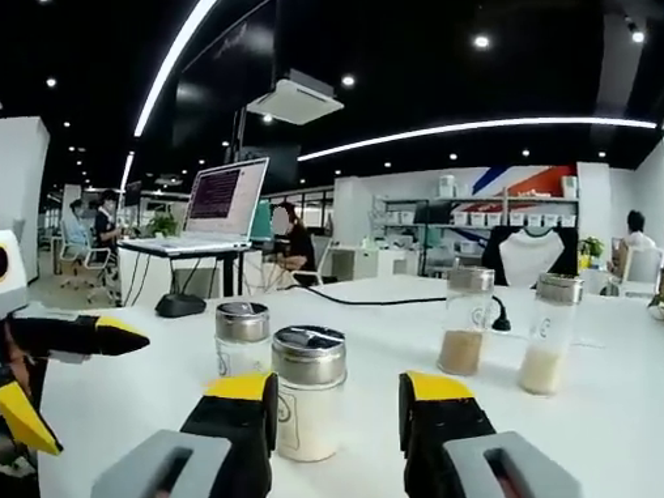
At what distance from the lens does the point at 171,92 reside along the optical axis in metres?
3.051

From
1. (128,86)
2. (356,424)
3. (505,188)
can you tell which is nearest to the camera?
(356,424)

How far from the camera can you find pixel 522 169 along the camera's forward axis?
4.143 meters

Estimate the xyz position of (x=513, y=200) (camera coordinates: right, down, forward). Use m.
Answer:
(3.222, -0.872, 4.113)

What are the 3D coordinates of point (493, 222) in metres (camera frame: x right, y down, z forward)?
(2.880, -0.473, 4.325)

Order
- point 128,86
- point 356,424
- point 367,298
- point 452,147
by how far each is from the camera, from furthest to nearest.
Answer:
point 452,147, point 128,86, point 367,298, point 356,424

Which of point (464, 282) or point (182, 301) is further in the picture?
point (182, 301)

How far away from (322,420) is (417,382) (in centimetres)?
7.7

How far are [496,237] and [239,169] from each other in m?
1.080

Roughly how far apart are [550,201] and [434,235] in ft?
7.859

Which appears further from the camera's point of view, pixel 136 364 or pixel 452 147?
pixel 452 147

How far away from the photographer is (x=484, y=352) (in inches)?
12.56

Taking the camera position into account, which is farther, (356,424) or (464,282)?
(464,282)

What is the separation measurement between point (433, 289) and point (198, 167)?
19.797 feet

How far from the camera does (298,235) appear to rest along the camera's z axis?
254.6cm

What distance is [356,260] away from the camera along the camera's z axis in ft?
11.964

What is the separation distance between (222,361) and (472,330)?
0.245 meters

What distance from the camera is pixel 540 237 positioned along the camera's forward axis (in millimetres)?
905

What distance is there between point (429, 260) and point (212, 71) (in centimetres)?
379.5

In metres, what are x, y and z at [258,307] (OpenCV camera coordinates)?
(-0.060, 0.047, 0.214)

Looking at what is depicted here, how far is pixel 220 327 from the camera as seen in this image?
0.627 feet

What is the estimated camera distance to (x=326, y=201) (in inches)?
239.78

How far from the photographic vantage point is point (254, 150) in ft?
6.326
